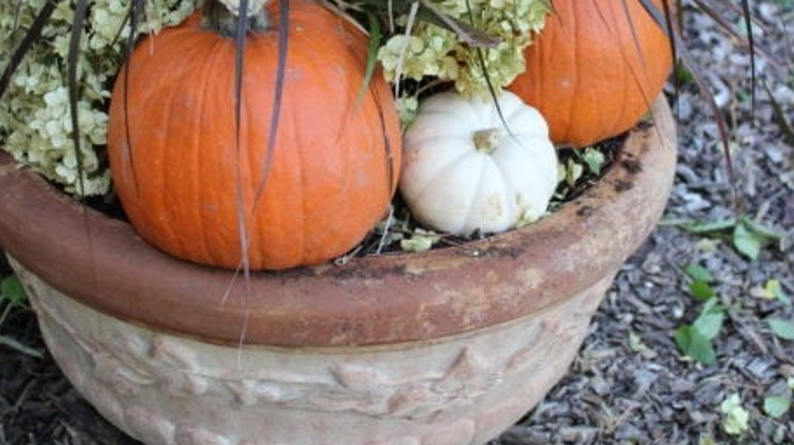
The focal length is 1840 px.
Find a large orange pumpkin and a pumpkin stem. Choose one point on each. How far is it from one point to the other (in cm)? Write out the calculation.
Large orange pumpkin: pixel (272, 148), depth ≈ 116.8 cm
Pumpkin stem: pixel (230, 6), depth ≈ 120.4 cm
Offset across the image ≈ 9.7 cm
Depth offset = 120.4 - 116.8 = 3.6 cm
Straight-line distance = √(offset across the image² + depth offset²) = √(9.7² + 3.6²) = 10.3 cm
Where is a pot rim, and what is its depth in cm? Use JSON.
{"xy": [340, 284], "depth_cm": 122.5}
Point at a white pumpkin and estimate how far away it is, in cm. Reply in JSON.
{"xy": [477, 164], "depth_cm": 129.9}
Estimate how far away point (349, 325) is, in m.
1.21
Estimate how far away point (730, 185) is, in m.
1.90
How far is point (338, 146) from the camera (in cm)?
121.6
